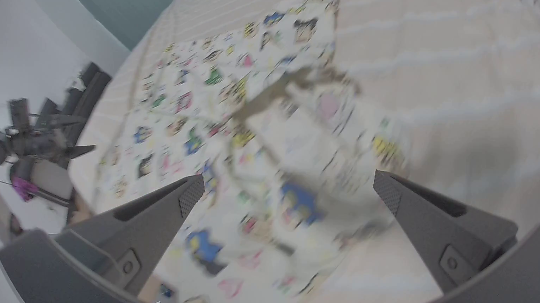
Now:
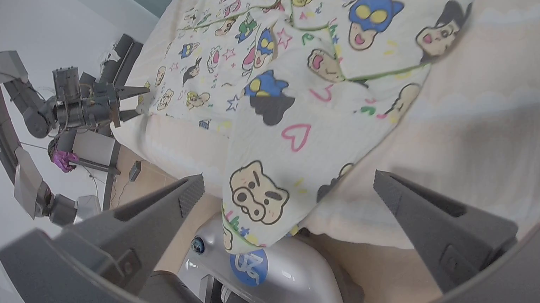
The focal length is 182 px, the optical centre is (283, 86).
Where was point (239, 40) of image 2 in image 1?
[187, 151]
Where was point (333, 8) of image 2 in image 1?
[272, 158]
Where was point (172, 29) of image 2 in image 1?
[131, 93]
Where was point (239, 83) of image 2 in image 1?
hidden
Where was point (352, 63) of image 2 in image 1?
[280, 233]
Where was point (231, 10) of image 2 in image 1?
[183, 104]
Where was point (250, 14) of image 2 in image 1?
[197, 127]
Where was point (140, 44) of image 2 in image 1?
[105, 77]
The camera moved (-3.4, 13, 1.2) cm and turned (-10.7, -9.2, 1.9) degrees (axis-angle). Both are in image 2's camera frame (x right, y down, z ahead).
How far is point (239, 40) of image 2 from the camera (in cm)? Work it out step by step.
Match in image 1: (187, 151)
Lens distortion: too large to triangulate
Depth by eye ~ 27.3 cm
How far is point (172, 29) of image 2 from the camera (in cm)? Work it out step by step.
Match in image 1: (131, 93)
Lens distortion: too large to triangulate
Depth by eye ~ 53.3 cm
